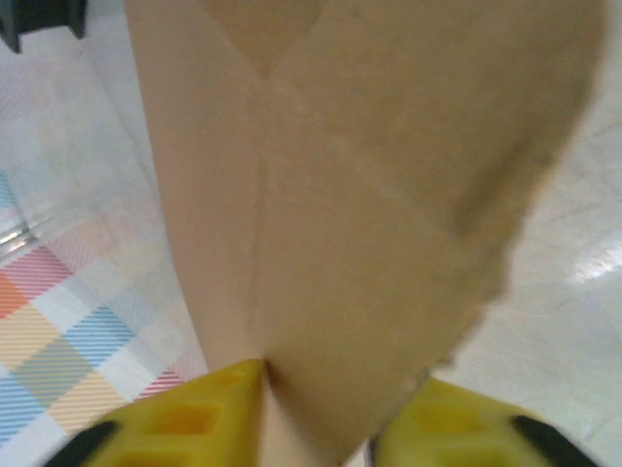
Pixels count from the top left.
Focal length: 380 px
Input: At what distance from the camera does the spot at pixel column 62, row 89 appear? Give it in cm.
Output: Approx. 30.9 cm
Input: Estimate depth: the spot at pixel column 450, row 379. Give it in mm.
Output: Approx. 224 mm
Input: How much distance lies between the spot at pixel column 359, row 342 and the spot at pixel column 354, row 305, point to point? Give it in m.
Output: Approx. 0.008 m
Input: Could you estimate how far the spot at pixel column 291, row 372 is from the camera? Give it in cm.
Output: Approx. 9.4 cm
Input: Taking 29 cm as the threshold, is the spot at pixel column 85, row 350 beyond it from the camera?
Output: Yes
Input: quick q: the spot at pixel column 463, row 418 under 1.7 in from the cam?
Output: No
